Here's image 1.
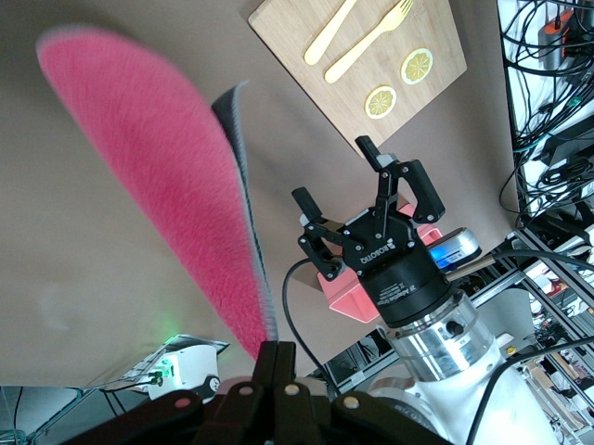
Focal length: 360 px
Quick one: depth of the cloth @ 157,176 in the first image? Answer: 7.8in
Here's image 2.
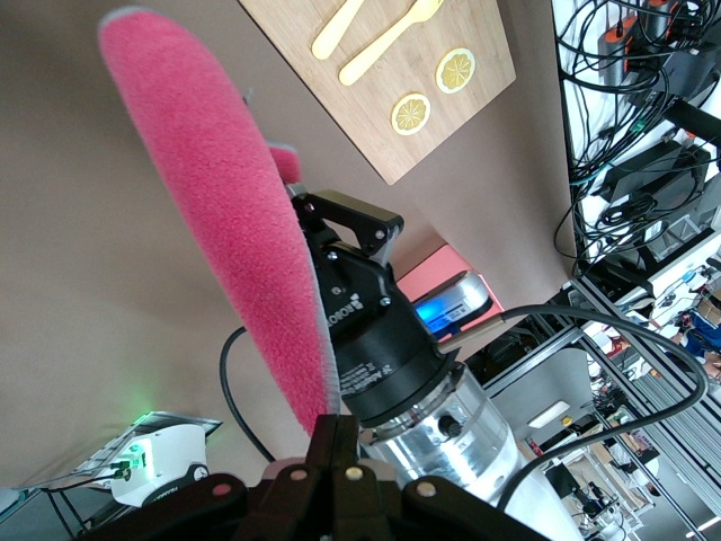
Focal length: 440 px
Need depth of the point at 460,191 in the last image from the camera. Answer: 31.0in
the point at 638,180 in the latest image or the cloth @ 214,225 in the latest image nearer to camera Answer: the cloth @ 214,225 in the latest image
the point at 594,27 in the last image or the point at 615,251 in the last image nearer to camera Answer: the point at 594,27 in the last image
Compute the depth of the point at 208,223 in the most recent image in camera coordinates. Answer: 7.8in
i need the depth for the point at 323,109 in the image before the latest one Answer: 22.5in
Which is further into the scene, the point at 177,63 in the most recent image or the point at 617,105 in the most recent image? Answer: the point at 617,105 in the most recent image
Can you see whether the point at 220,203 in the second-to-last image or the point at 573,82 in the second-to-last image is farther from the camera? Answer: the point at 573,82 in the second-to-last image
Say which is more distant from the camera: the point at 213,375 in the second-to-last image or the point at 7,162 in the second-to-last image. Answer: the point at 213,375 in the second-to-last image
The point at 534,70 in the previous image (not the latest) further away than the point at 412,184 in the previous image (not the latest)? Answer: yes
